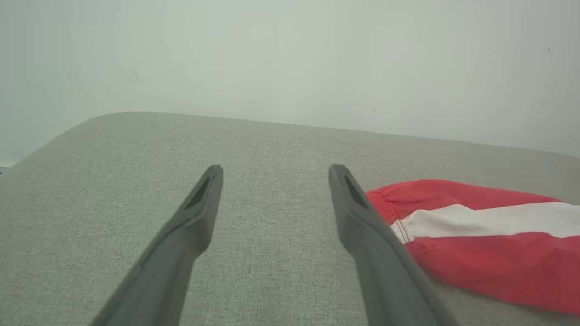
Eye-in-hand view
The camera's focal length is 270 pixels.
**Question:** Please compare the spot at <83, 129> and the spot at <15, 318> and say which is nearer to the camera.
A) the spot at <83, 129> B) the spot at <15, 318>
**Answer:** B) the spot at <15, 318>

**Question:** Give the depth of the spot at <422, 184> relative to the camera.
A) 11.3 cm B) 53.6 cm C) 24.7 cm
**Answer:** C) 24.7 cm

**Question:** What's the spatial distance between the spot at <83, 129> and the spot at <323, 228>?
A) 21.2 cm B) 42.1 cm
**Answer:** B) 42.1 cm

**Question:** Looking at this photo, what's the depth of the spot at <323, 228>?
A) 26.4 cm B) 14.5 cm C) 48.0 cm D) 8.0 cm
**Answer:** A) 26.4 cm

**Question:** Tell me how far it is between the spot at <547, 23> and the spot at <422, 184>.
A) 41.7 cm B) 68.5 cm C) 25.4 cm D) 15.4 cm
**Answer:** B) 68.5 cm

**Question:** Is the spot at <132, 163> nearer to the camera than the spot at <85, 237>, or the other way round?
A) the spot at <132, 163> B) the spot at <85, 237>
**Answer:** B) the spot at <85, 237>

**Question:** Find the depth of the spot at <547, 23>.
A) 92.1 cm B) 61.1 cm
**Answer:** B) 61.1 cm

**Question:** need distance the spot at <15, 318> to the spot at <85, 237>
A) 5.2 cm B) 2.5 cm C) 7.4 cm D) 3.6 cm
**Answer:** C) 7.4 cm

